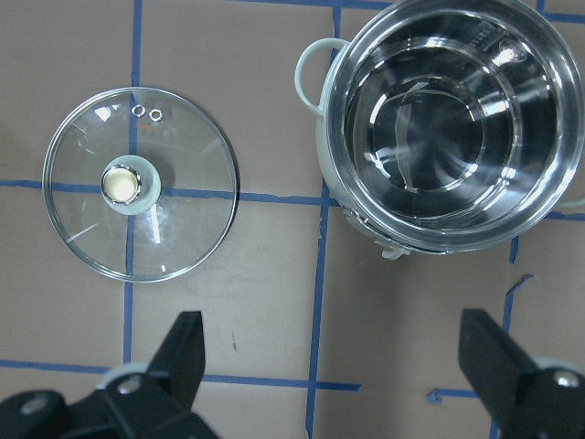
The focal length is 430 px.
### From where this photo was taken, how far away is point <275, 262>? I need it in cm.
53.2 centimetres

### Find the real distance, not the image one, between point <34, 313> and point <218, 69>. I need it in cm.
38.4 centimetres

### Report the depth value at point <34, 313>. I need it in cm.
54.0 centimetres

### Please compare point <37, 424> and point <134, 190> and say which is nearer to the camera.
point <37, 424>

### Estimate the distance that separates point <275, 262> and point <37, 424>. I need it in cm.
44.7 centimetres

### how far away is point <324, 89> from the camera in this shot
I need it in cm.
39.8 centimetres

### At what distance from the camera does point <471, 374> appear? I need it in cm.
13.5 centimetres

